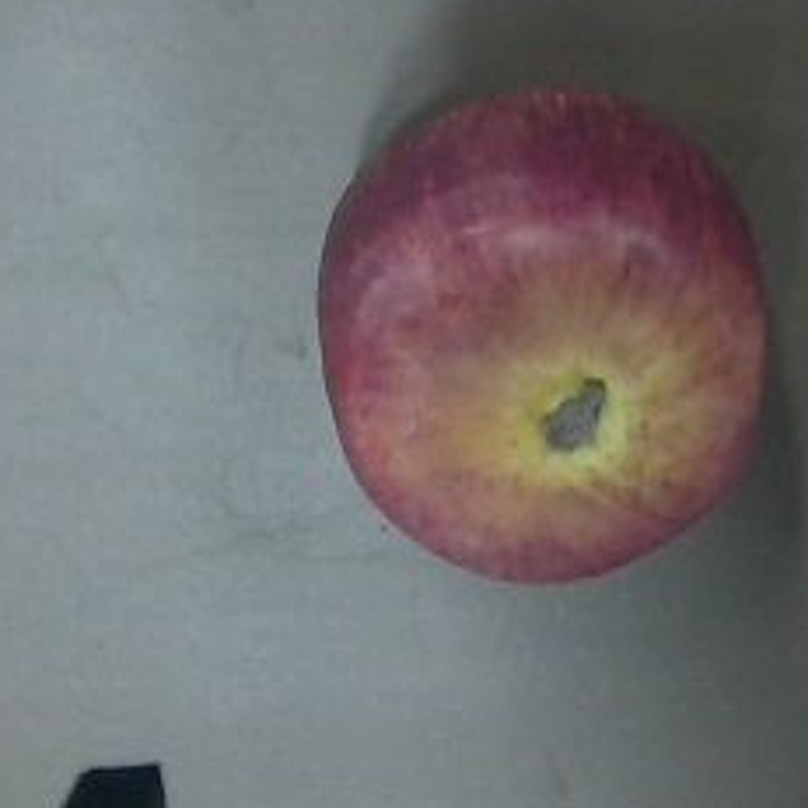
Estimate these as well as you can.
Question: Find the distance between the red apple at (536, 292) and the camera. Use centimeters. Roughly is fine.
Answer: 24

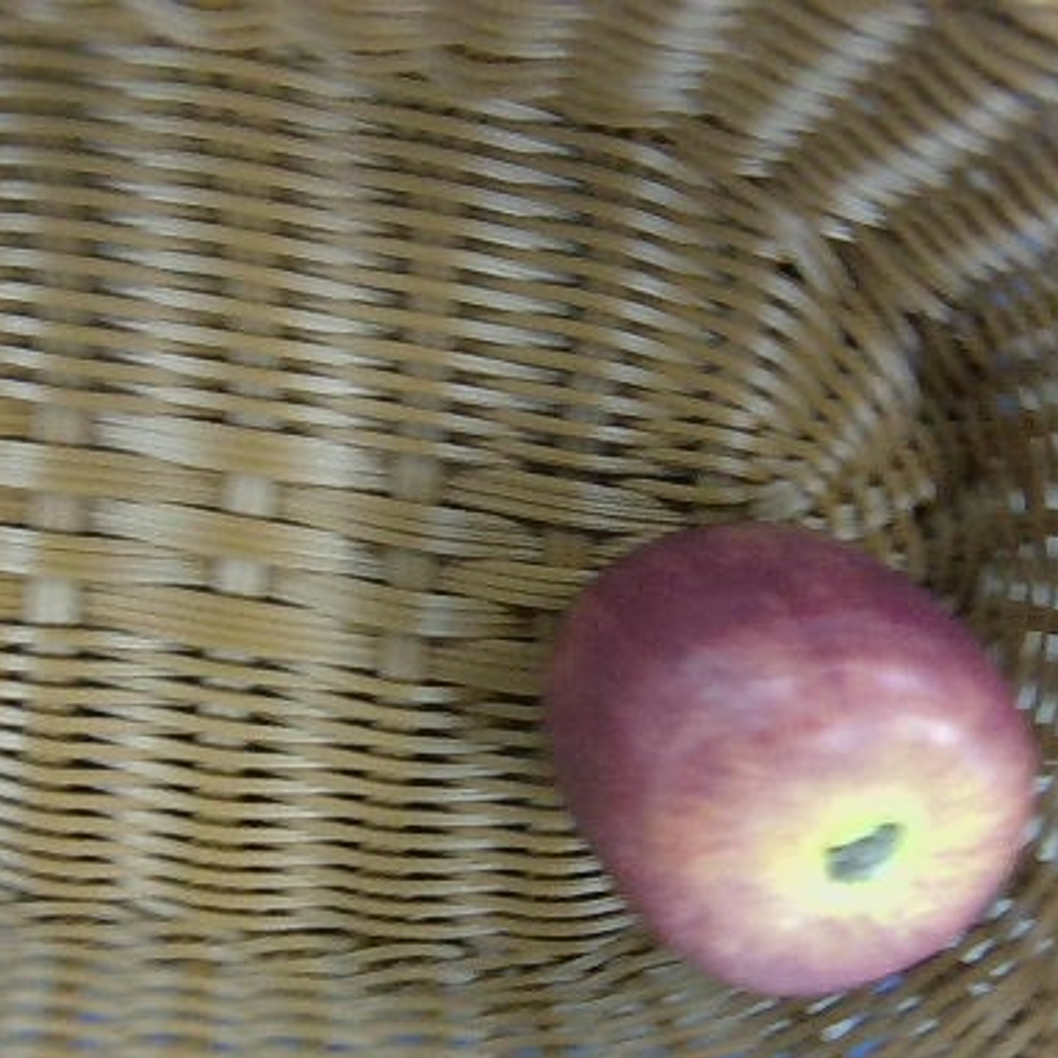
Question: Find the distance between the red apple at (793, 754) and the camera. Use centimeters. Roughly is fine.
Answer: 20

